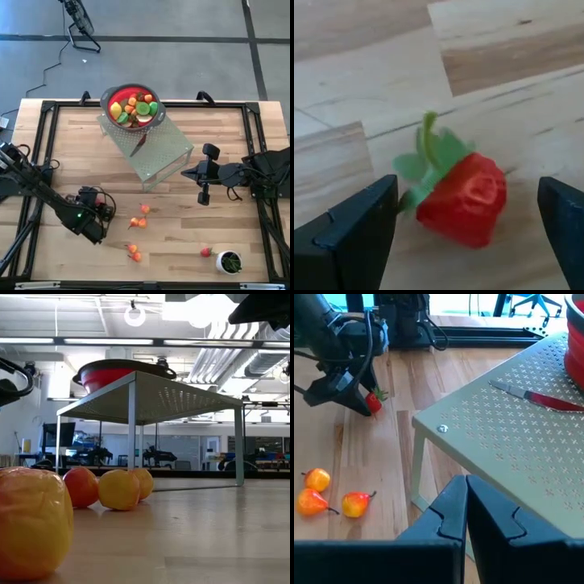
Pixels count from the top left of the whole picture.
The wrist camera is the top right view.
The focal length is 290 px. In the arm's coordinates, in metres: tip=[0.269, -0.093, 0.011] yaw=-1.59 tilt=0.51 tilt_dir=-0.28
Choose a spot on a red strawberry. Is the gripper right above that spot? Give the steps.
Red strawberry: at (463, 197)
Where the gripper would land: (466, 191)
Gap right in the image ≈ -0.005 m
Gap up in the image ≈ -0.001 m
Image right, in the arm's axes = (cos(yaw), sin(yaw)) = (cos(-1.59), sin(-1.59)) = (-0.019, -1.000)
Image up, in the arm's axes = (-sin(yaw), cos(yaw)) = (1.000, -0.019)
Move = gap right · image right + gap up · image up = -0.005 · (-0.019, -1.000) + (-0.001) · (1.000, -0.019) = (-0.001, 0.005) m
New position = tip + move = (0.269, -0.093) + (-0.001, 0.005) = (0.268, -0.088) m
Length of the move = √((-0.001)² + 0.005²) = 0.005 m
Lined up (within 0.02 m)? 0.005 < 0.02, so yes
